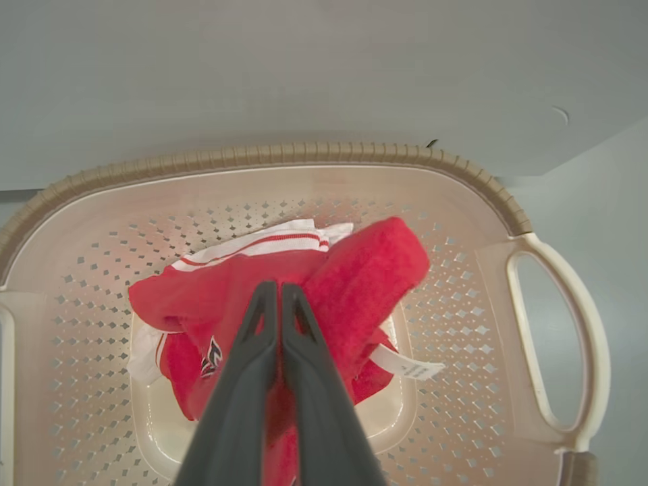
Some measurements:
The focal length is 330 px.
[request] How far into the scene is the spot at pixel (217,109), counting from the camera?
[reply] approximately 19.6 cm
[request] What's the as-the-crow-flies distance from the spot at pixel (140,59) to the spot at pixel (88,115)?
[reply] approximately 5.8 cm
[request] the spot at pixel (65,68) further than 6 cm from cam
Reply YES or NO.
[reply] YES
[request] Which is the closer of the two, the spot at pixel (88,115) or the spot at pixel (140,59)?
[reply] the spot at pixel (140,59)
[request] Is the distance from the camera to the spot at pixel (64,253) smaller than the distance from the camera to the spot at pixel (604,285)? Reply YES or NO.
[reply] YES
